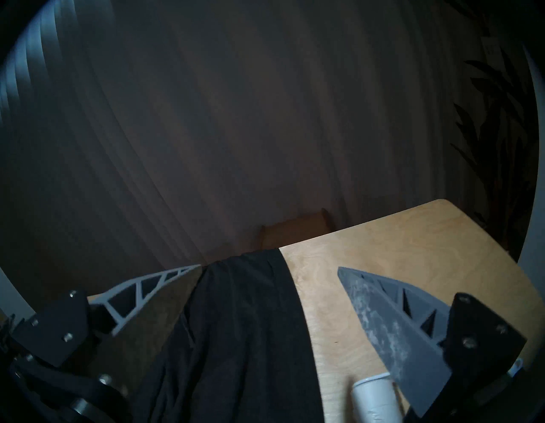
Q1. how far away is the lint roller at pixel (374, 401) from point (401, 68)
A1. About 1.042 m apart.

Q2. Which is farther from the spot the photo was taken from, point (165, 80) or the lint roller at pixel (374, 401)?
A2. Looks like point (165, 80).

Q3. How much distance separates the camera from point (316, 187)?
A3. Roughly 1.070 m from the viewpoint.

Q4. Say the depth of point (188, 249).
A4. Roughly 1.330 m from the viewpoint.

Q5. Distance from camera: which is greater, point (64, 197) or point (422, 326)?
A5. My answer is point (64, 197).

Q6. Check: point (402, 68) nearer than 0.51 m to camera?
A6. nope

Q7. What's the depth of point (401, 68) in this frame?
A7. It's 0.727 m away.

